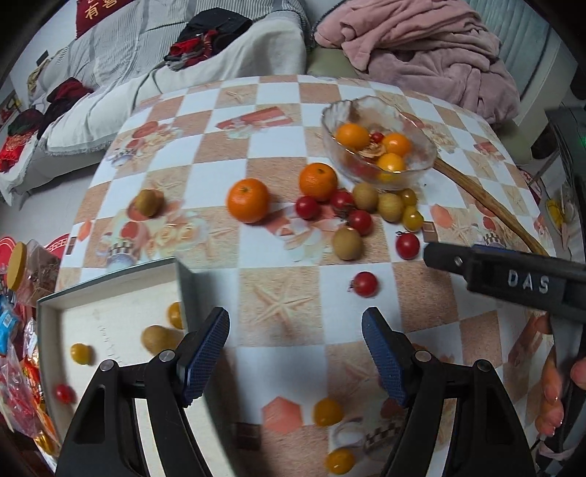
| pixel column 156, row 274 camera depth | 16 centimetres. |
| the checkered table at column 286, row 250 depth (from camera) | 19 centimetres. |
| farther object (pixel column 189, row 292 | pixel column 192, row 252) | Pixel column 192, row 252. |
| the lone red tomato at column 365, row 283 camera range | 17 centimetres. |
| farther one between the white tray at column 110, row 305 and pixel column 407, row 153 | Pixel column 407, row 153. |
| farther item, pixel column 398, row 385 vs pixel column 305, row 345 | Pixel column 305, row 345. |
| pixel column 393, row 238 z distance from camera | 20 centimetres. |
